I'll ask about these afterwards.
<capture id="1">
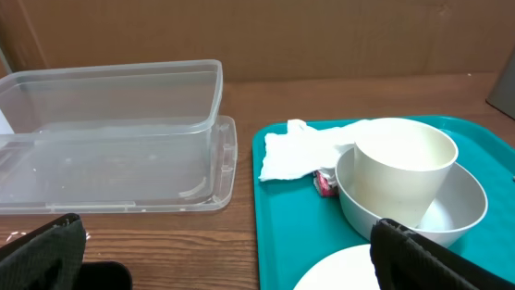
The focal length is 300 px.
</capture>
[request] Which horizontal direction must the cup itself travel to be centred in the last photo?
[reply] Left.
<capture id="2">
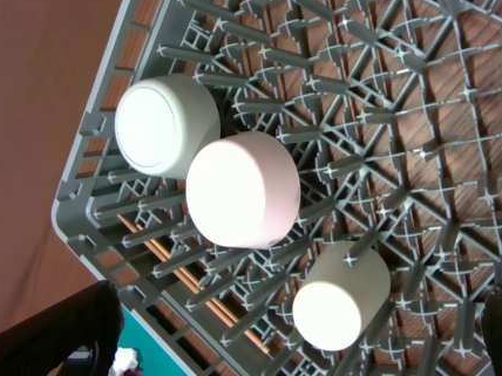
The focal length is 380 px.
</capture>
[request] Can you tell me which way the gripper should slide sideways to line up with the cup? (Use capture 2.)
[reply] Left.
